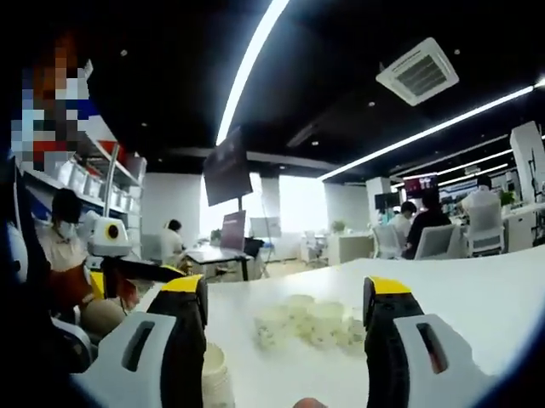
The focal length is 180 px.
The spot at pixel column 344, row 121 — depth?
Approx. 2987 millimeters.
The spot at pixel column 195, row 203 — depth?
Approx. 4342 millimeters.
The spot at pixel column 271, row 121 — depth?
Approx. 3108 millimeters.
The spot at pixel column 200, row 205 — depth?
Approx. 4387 millimeters.
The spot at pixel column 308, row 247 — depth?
Approx. 4477 millimeters.
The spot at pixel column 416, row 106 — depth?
Approx. 2140 millimeters.
